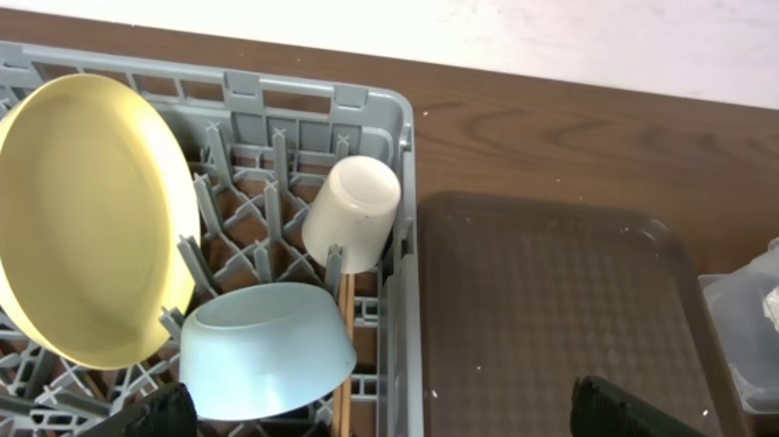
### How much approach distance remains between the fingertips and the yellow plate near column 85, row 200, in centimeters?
19.6cm ahead.

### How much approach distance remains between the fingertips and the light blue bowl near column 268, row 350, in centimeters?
13.0cm ahead.

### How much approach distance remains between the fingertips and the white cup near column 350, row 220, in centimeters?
23.8cm ahead.

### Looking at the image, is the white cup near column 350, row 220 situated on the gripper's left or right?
Should be left.

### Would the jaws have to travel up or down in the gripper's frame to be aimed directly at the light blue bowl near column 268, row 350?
Go down.

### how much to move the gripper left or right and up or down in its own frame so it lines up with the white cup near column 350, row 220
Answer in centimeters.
Move 2.0cm left and 5.7cm down.

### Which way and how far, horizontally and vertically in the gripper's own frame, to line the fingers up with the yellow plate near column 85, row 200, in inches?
It's 7.4in left and 1.0in down.

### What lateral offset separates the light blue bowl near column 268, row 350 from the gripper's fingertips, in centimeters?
It comes to 6.2cm left.

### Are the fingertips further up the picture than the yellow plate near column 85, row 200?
No.

